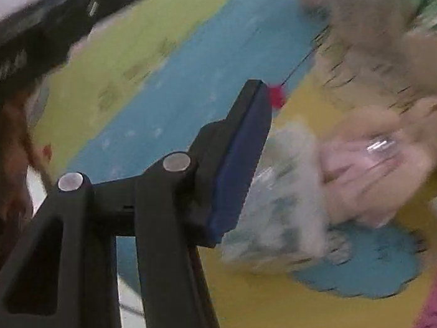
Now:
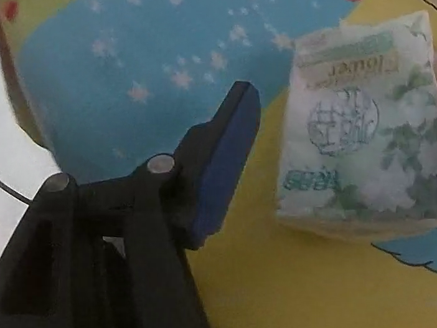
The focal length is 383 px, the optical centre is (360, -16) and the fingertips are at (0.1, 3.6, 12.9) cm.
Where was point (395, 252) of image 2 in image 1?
[308, 281]
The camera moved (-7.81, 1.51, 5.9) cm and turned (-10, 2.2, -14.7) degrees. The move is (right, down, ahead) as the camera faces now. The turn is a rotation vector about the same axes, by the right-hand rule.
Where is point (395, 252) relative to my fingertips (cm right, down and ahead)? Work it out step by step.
Same point in image 1: (308, 281)
Lens distortion: too large to triangulate
Depth ~ 11.1 cm
Right of the camera ~ 1.2 cm
Down from the camera ~ 9.5 cm
From the fingertips = (right, down, depth) - fingertips = (1.2, 9.5, 11.1) - (0.1, 3.6, 12.9) = (1.1, 5.9, -1.8) cm
Between the fingers? no
